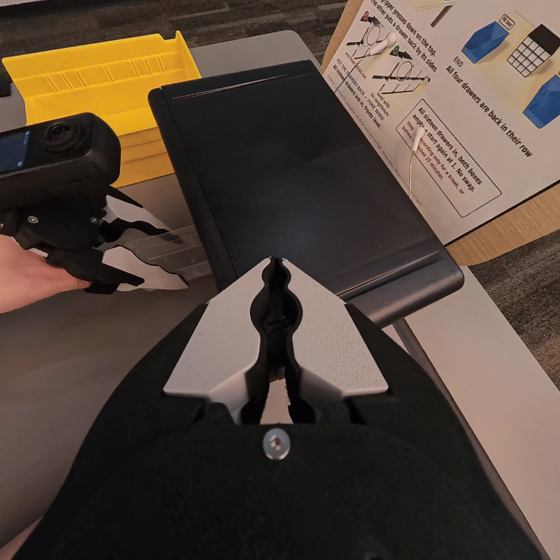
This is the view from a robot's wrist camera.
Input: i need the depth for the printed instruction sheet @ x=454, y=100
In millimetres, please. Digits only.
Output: 219
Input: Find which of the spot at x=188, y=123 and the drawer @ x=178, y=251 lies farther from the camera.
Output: drawer @ x=178, y=251
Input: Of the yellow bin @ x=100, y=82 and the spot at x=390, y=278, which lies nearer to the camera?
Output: spot at x=390, y=278
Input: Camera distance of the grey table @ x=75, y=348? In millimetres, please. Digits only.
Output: 329
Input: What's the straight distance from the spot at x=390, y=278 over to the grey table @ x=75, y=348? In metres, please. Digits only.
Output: 0.411
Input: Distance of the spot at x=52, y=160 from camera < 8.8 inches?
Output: yes
